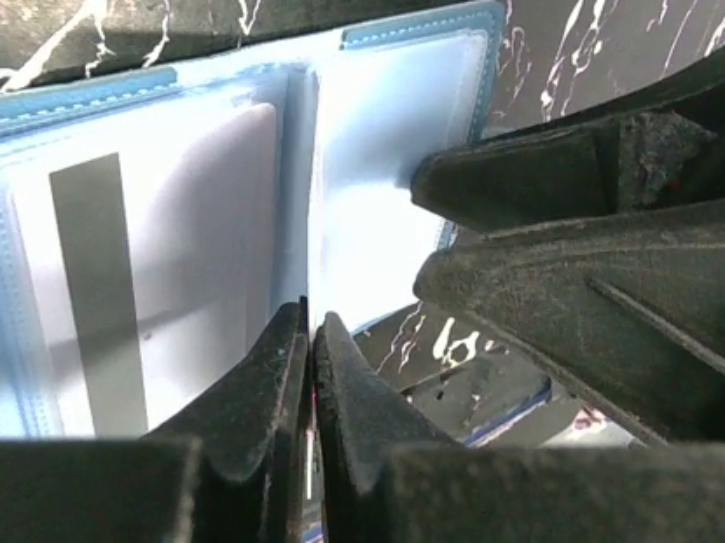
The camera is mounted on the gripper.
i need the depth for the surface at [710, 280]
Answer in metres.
0.143 m
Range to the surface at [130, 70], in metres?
0.120 m
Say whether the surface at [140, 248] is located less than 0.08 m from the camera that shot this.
no
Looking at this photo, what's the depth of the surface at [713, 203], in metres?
0.137 m
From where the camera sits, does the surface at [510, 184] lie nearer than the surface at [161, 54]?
no
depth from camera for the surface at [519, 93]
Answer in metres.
0.219 m
